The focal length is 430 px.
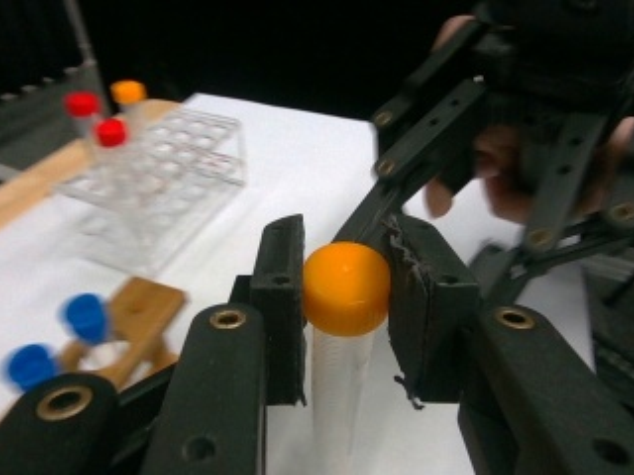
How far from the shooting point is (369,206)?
0.154 metres

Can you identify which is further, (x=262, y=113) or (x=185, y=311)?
(x=262, y=113)

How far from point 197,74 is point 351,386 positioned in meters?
1.383

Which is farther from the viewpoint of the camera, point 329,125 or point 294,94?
point 294,94

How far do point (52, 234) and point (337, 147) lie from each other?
0.314m

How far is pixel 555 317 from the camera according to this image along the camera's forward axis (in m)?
0.324

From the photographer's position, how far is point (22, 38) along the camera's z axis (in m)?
2.045

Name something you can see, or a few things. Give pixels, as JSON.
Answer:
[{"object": "clear test tube", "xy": [339, 380]}]

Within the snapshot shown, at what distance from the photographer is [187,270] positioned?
356 millimetres

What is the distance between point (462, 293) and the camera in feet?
0.236

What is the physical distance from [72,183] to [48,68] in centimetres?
239.4

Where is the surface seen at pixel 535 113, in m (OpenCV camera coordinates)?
(0.079, -0.045, 0.156)

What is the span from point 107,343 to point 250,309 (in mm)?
142

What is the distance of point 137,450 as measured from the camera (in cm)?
6.1

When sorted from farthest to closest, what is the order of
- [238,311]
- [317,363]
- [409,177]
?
[409,177] > [317,363] > [238,311]

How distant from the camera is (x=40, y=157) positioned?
1690 mm

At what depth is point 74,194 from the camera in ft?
1.034

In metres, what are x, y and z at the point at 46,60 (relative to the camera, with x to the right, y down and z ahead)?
(-1.409, -0.924, 2.186)
